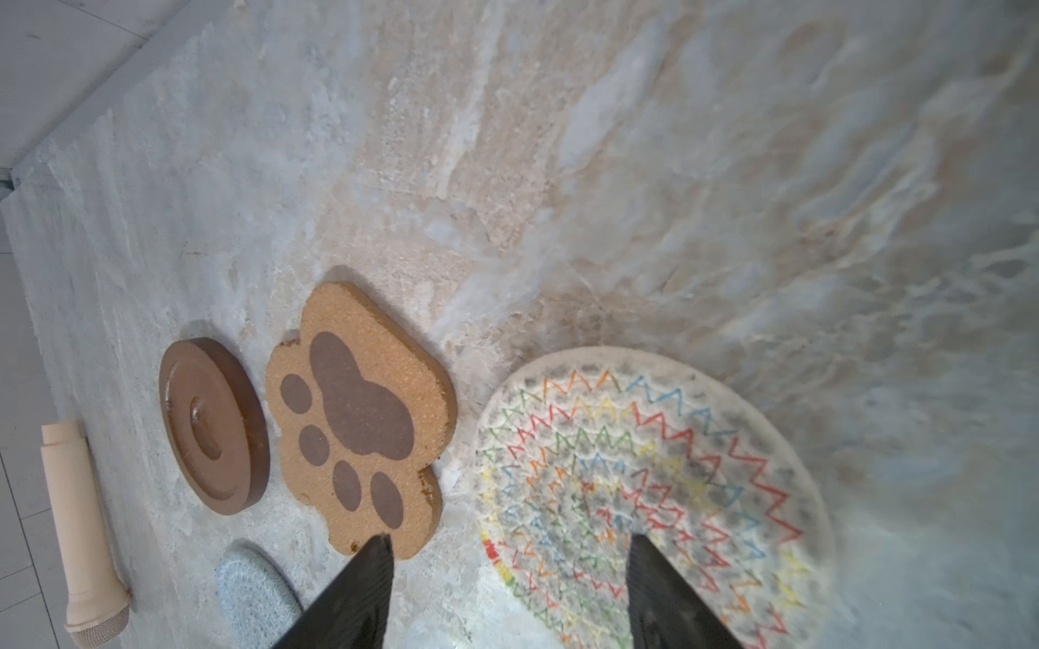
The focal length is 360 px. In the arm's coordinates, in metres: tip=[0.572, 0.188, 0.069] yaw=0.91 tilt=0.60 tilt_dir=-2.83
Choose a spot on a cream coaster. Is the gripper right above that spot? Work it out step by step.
Cream coaster: at (647, 477)
Where the gripper would land: (545, 494)
Error right in the image ~ 0.031 m
Error up in the image ~ 0.013 m
Image right, in the arm's axes = (cos(yaw), sin(yaw)) = (cos(0.91), sin(0.91)) = (0.614, 0.790)
Image up, in the arm's axes = (-sin(yaw), cos(yaw)) = (-0.790, 0.614)
Move = error right * image right + error up * image up = 0.031 * (0.614, 0.790) + 0.013 * (-0.790, 0.614) = (0.009, 0.032) m
Target = tip + move = (0.572, 0.188) + (0.009, 0.032) = (0.581, 0.220) m
Length of the move = sqrt(0.009**2 + 0.032**2) = 0.033 m
Lined up (within 0.02 m)? 0.033 >= 0.02, so no
